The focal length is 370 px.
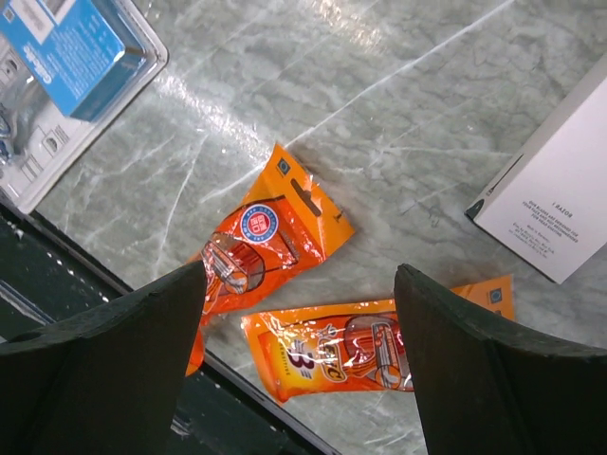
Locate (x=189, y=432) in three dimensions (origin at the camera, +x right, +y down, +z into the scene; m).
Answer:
(-0.109, 0.186, 0.332)

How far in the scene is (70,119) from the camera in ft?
0.913

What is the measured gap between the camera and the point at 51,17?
0.780 ft

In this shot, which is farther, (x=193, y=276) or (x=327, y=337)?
(x=327, y=337)

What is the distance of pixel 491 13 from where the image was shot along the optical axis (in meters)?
0.198

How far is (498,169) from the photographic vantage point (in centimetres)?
21.8

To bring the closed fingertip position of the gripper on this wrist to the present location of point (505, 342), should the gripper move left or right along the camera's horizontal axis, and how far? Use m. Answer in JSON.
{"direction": "right", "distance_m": 0.043}

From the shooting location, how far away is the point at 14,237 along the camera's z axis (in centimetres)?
32.5

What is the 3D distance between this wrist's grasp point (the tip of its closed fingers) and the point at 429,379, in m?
0.065

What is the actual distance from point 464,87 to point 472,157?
40 millimetres

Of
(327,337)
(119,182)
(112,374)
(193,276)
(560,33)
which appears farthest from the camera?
(119,182)

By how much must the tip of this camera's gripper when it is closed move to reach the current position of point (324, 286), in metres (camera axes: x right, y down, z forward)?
(0.016, 0.025, 0.117)

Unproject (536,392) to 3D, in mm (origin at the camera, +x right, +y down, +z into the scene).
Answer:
(33, 25, 54)

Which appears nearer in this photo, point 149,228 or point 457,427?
point 457,427

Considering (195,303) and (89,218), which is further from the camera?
(89,218)

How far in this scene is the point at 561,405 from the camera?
0.053 meters

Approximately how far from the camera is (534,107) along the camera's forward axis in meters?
0.205

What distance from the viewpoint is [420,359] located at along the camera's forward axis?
0.111 m

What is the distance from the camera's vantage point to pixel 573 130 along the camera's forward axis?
17.4 centimetres

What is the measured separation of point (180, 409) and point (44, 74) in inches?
11.26

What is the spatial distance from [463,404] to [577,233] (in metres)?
0.149

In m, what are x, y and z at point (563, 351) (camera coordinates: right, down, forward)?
(0.043, 0.021, 0.063)

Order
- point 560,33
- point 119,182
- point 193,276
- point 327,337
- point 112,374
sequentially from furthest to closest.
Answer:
point 119,182 > point 327,337 > point 560,33 > point 193,276 > point 112,374

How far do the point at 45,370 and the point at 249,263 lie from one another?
0.181 meters

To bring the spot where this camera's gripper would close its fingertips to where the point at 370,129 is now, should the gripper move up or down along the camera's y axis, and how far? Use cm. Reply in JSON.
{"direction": "up", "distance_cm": 7.8}

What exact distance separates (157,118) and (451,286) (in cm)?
23.2

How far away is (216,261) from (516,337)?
201mm
